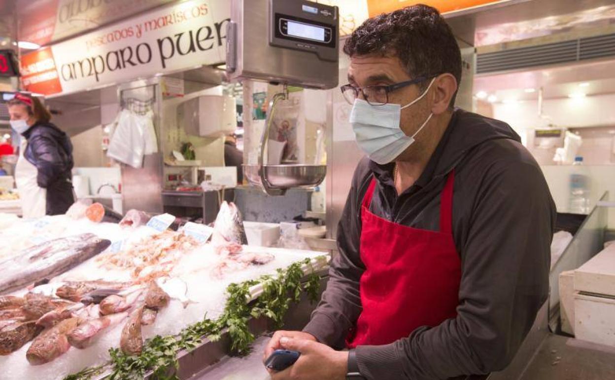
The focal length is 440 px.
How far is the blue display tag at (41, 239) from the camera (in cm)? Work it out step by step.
Edge pixels: (31, 243), (51, 235)
Real size ≈ 11.9 cm
Size in the image = sqrt((51 - 31)^2 + (243 - 235)^2) = 22 px
Depth = focal length * real size / size in the image = 440 * 11.9 / 22 = 238.0 cm
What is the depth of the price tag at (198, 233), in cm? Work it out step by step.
Edge pixels: (184, 224), (210, 237)
Real size ≈ 15.5 cm
Size in the image = sqrt((210 - 184)^2 + (237 - 224)^2) = 29 px
Depth = focal length * real size / size in the image = 440 * 15.5 / 29 = 235.2 cm
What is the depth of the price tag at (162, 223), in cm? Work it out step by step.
Edge pixels: (146, 222), (173, 222)
Real size ≈ 15.0 cm
Size in the image = 173 - 146 = 27 px
Depth = focal length * real size / size in the image = 440 * 15.0 / 27 = 244.4 cm
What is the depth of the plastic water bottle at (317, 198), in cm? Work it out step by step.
Edge pixels: (320, 184), (320, 212)
Real size ≈ 25.2 cm
Size in the image = 212 - 184 = 28 px
Depth = focal length * real size / size in the image = 440 * 25.2 / 28 = 396.0 cm
